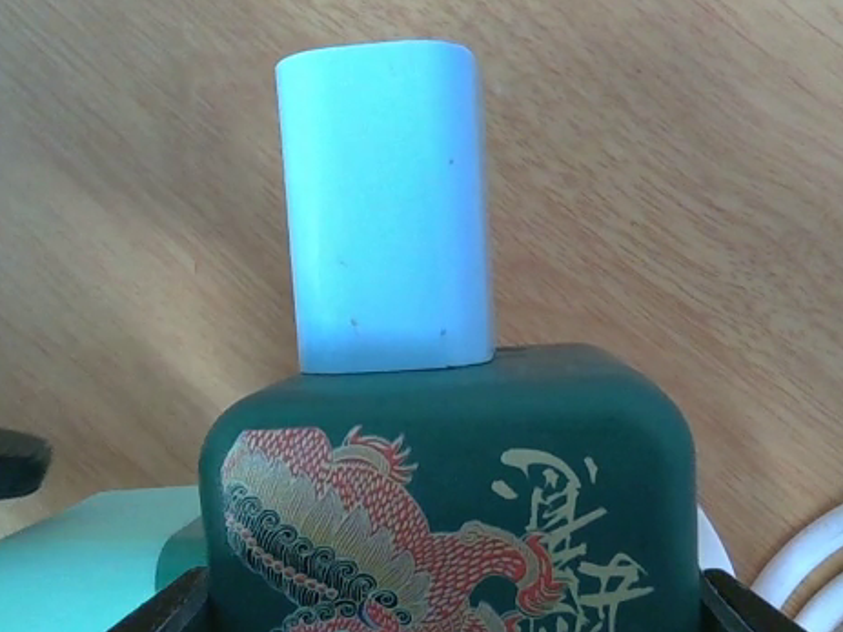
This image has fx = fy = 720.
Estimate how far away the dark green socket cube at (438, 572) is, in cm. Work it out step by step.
Real span ≈ 5.4 cm
Edge pixels: (211, 575), (695, 569)
Span in the image = √((695 - 211)² + (575 - 569)²) = 484 px
Depth = focal length × real span / span in the image = 720 × 5.4 / 484 = 8.0 cm
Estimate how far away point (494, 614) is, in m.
0.077
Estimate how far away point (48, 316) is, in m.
0.184
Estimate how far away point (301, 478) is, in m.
0.078
